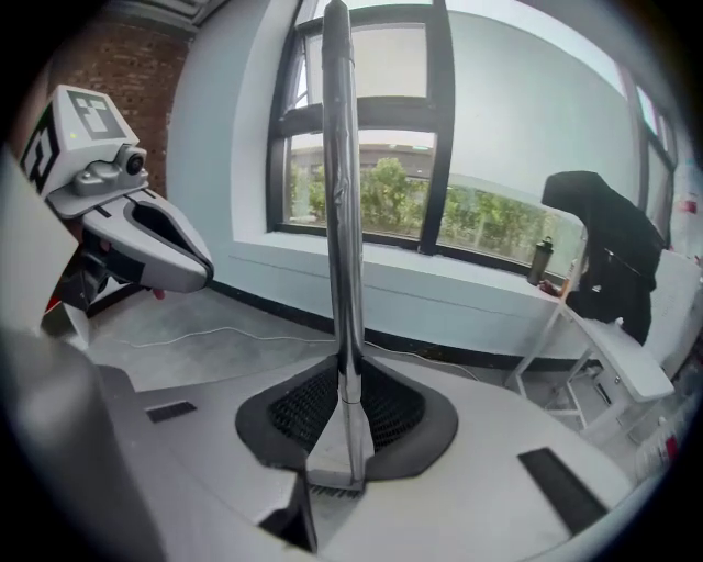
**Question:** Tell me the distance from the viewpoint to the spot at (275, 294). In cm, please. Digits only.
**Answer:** 76.4

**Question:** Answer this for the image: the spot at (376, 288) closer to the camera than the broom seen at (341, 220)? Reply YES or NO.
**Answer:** NO

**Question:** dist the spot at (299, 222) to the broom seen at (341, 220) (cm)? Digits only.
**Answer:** 99.7

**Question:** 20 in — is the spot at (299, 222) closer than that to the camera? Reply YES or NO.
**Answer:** NO

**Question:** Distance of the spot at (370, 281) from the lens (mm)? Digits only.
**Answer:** 587

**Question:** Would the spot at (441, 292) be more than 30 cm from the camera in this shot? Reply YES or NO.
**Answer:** YES

